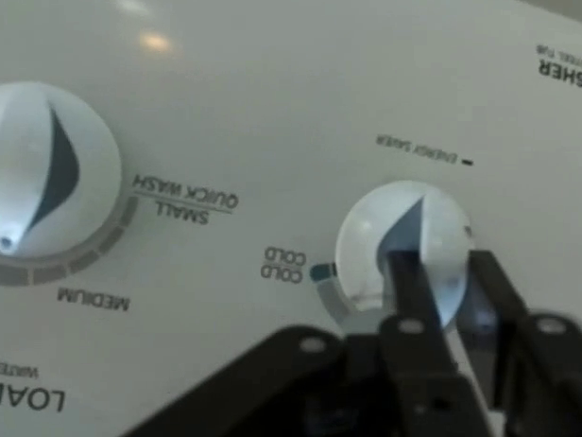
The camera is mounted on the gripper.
I need to know which of the smaller white knob at (x=411, y=224) and the load size knob at (x=28, y=172) is farther from the camera.
smaller white knob
In this picture, how far from the camera is the spot at (x=329, y=361)? Answer in inches.
4.5
i need the depth for the spot at (x=314, y=419)
Answer in inches.
4.7
What's the z-distance of the spot at (x=219, y=431) from the camera? Answer in inches.
3.8
Which is closest to the camera between the spot at (x=232, y=412) and the spot at (x=478, y=305)?
spot at (x=232, y=412)
